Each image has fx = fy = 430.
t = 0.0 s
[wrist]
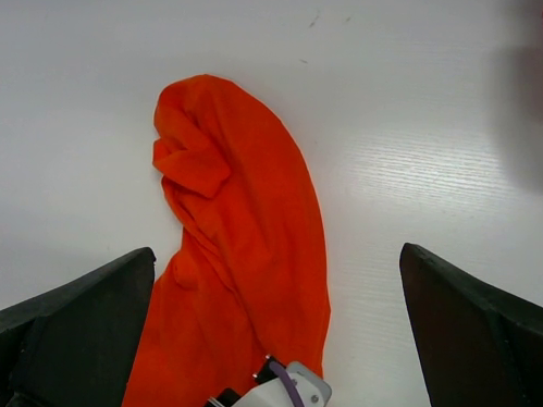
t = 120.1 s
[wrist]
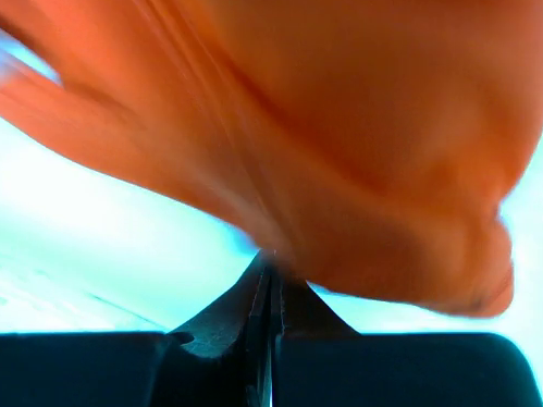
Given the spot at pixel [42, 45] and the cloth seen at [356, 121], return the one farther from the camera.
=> spot at pixel [42, 45]
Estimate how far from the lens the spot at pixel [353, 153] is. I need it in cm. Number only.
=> 11.6
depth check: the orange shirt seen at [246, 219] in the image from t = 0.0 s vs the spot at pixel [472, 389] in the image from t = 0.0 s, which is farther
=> orange shirt seen at [246, 219] in the image from t = 0.0 s
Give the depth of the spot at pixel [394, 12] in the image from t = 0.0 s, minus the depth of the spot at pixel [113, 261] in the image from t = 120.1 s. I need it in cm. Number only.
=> 28.7
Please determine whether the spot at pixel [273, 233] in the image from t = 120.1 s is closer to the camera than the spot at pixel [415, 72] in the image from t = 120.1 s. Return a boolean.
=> False
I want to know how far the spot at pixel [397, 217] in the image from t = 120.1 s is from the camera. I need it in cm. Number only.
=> 11.8
